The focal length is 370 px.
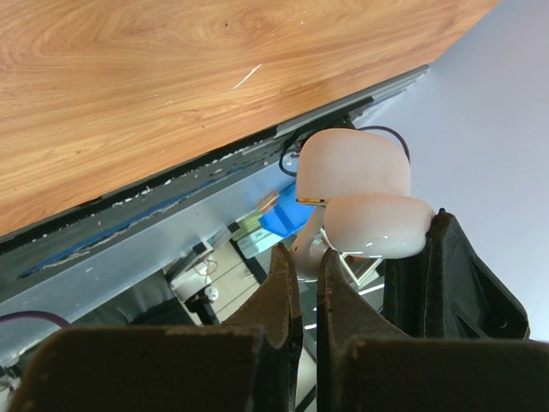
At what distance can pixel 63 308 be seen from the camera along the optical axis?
593mm

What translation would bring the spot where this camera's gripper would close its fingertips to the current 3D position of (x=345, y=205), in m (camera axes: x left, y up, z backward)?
(-0.009, 0.019, 0.026)

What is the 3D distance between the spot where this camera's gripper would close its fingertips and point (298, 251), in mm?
22

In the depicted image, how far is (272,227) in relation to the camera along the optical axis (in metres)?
1.057

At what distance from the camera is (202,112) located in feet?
0.915

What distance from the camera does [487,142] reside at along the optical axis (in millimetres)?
713

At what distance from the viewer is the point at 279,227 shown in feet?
3.429

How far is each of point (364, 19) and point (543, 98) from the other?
512 millimetres

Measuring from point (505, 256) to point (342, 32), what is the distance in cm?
71.4

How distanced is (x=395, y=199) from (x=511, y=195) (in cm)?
74.6

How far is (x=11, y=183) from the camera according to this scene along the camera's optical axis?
0.707 ft

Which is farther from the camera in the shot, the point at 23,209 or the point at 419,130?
the point at 419,130

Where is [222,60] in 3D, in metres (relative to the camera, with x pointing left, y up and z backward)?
(0.031, 0.089, -0.232)

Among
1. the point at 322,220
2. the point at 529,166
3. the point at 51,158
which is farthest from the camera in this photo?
the point at 529,166

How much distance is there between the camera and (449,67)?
0.707 metres

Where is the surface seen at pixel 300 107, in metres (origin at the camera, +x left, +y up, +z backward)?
(-0.031, 0.112, -0.422)

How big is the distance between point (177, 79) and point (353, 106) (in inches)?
16.26

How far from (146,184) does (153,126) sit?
11.4 cm

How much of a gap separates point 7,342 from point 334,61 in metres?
0.590

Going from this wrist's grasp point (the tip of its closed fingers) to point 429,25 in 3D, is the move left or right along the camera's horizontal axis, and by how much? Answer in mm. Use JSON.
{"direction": "right", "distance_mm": 177}

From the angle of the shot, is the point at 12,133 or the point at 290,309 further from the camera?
the point at 12,133

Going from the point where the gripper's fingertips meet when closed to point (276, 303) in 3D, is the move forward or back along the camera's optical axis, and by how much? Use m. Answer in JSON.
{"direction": "back", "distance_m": 0.061}

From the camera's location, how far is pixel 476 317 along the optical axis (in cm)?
15.6

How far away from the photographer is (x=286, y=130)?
19.12 inches

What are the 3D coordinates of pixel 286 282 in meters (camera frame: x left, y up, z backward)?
(-0.003, -0.021, -0.102)

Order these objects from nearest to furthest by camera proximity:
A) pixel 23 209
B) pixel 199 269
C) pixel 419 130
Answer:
1. pixel 23 209
2. pixel 419 130
3. pixel 199 269
